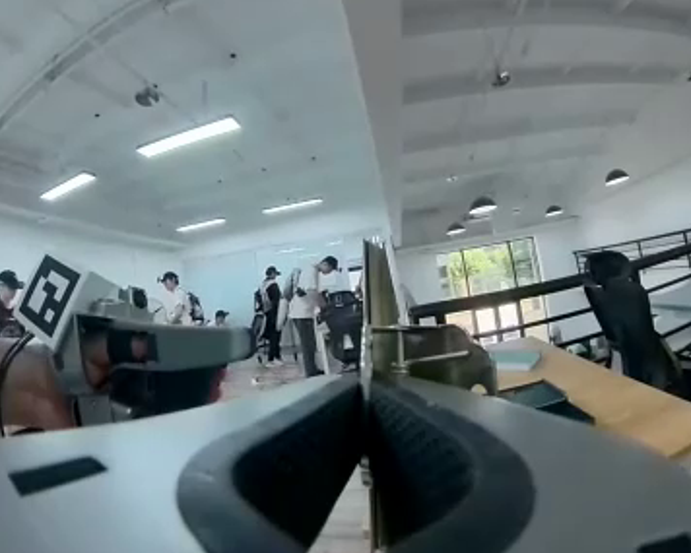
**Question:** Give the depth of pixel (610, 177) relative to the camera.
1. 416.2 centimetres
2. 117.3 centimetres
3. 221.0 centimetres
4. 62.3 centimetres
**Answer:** 1

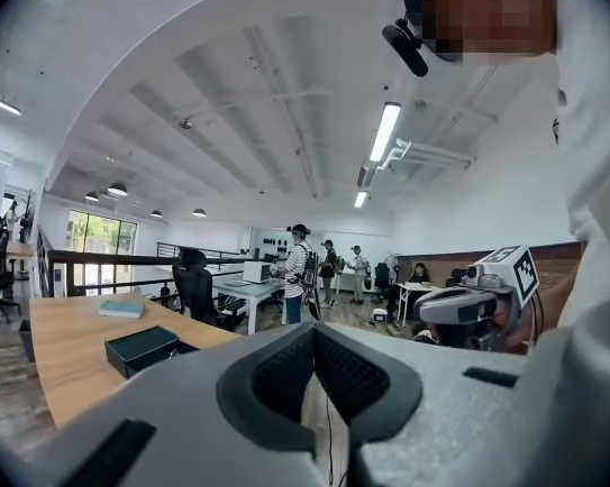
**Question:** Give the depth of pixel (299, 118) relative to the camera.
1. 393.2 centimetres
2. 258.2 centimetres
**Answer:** 2

